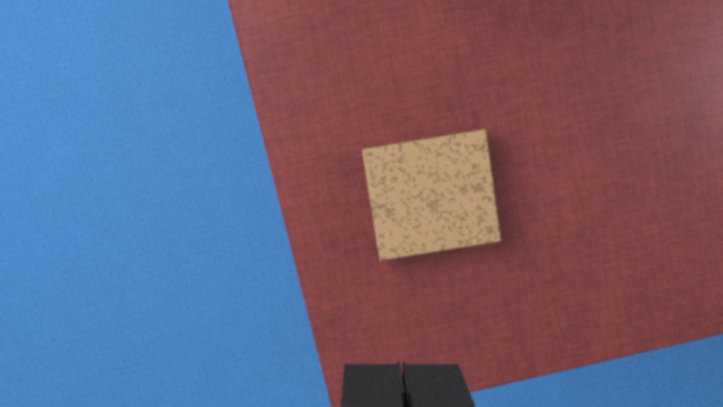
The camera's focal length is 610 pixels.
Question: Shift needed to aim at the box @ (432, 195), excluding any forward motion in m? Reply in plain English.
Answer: Slide 0.040 m to the right and 0.024 m up.

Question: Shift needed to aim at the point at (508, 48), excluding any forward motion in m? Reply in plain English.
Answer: Slide 0.099 m to the right and 0.133 m up.

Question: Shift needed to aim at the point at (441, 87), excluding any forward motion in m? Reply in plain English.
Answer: Slide 0.048 m to the right and 0.104 m up.

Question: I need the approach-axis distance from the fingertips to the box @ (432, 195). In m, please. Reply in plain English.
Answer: 0.289 m from the fingertips.

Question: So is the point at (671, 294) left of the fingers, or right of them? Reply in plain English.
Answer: The point at (671, 294)? right.

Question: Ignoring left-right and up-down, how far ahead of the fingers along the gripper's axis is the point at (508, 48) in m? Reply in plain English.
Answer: 0.311 m.

